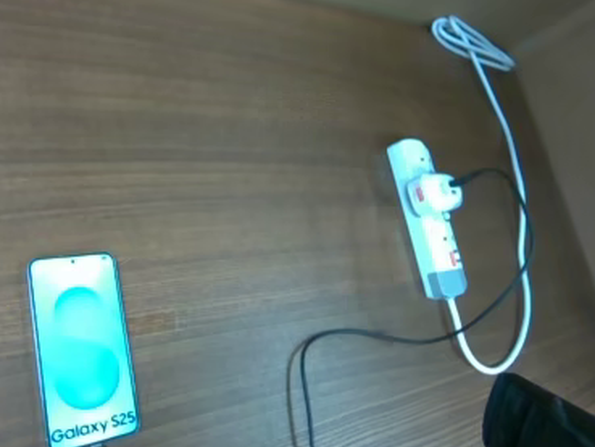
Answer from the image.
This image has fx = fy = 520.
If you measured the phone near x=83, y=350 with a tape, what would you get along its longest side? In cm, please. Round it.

14

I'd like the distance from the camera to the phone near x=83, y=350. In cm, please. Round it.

41

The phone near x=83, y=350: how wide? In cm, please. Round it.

7

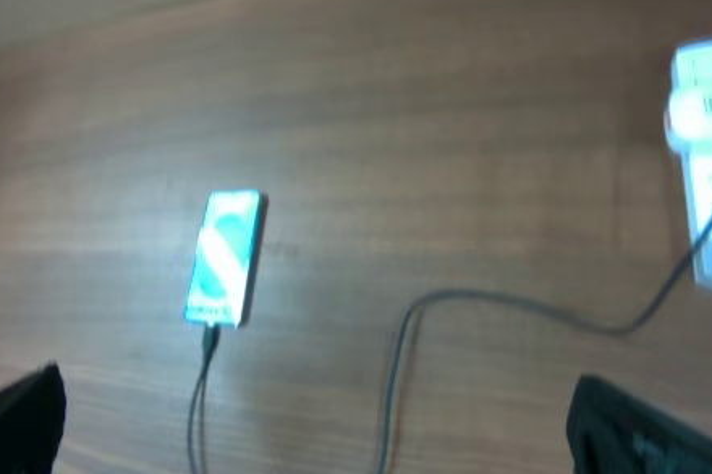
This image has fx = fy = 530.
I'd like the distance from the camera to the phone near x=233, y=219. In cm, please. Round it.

58

